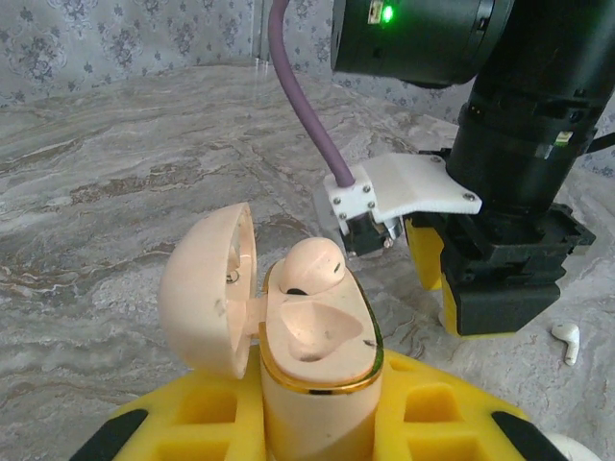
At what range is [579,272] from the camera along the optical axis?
1.111ft

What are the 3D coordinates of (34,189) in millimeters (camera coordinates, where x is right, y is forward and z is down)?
(-221, 304, -33)

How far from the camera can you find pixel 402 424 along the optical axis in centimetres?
5.8

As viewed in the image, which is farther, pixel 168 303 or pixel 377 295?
pixel 377 295

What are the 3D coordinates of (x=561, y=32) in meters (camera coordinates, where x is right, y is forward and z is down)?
(0.092, 0.135, -0.072)

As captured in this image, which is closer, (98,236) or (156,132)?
(98,236)

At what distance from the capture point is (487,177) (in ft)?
0.56

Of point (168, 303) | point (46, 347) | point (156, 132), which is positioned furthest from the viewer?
point (156, 132)

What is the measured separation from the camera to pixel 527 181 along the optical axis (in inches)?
6.51

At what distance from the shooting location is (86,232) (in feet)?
0.91

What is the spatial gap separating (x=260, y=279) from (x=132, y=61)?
443 mm

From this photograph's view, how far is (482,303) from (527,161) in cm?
6.9

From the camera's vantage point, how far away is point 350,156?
1.462ft

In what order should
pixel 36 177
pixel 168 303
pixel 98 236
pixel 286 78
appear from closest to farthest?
1. pixel 168 303
2. pixel 286 78
3. pixel 98 236
4. pixel 36 177

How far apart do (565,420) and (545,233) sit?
0.425 feet

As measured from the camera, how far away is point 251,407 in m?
0.06

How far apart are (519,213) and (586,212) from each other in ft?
1.12

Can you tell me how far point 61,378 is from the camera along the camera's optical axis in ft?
0.63

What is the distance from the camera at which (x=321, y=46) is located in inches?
28.17

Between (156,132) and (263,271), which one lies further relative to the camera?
(156,132)

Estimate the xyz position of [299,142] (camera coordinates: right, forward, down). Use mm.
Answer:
(-7, 450, -105)

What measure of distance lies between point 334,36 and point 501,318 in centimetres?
15.3

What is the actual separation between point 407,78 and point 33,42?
1.541 ft
